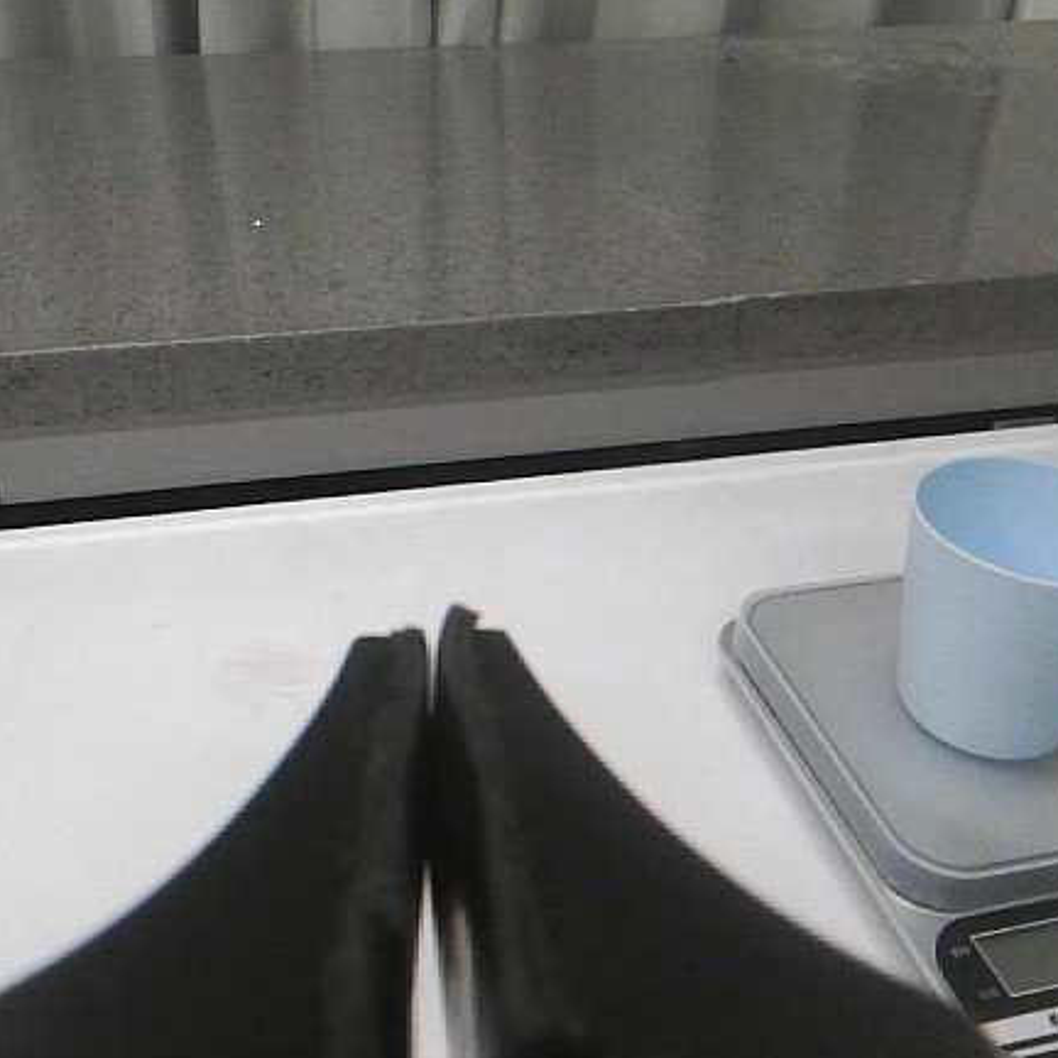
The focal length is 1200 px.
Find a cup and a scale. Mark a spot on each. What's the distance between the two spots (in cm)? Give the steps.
Cup: at (983, 620), depth ~ 37.7 cm
Scale: at (1044, 885), depth ~ 37.4 cm
Difference across the image ~ 8.3 cm
Depth difference = 37.7 - 37.4 = 0.3 cm
Distance = sqrt(difference across the image**2 + depth difference**2) = sqrt(8.3**2 + 0.3**2) = 8.3 cm
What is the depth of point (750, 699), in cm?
46.4
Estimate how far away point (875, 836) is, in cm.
38.7
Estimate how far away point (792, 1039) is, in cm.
5.8
